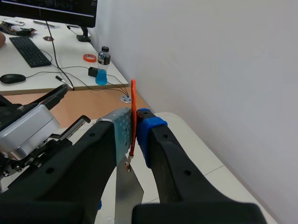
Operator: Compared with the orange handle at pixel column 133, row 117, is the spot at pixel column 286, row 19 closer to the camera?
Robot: no
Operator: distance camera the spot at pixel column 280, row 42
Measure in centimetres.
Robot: 50.7 centimetres
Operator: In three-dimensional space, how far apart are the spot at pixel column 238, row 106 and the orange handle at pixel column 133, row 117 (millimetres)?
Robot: 599 millimetres
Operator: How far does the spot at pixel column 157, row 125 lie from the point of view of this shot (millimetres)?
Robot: 102 millimetres
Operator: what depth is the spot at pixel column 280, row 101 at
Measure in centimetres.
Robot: 52.5 centimetres
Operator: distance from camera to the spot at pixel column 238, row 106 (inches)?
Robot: 24.9 inches
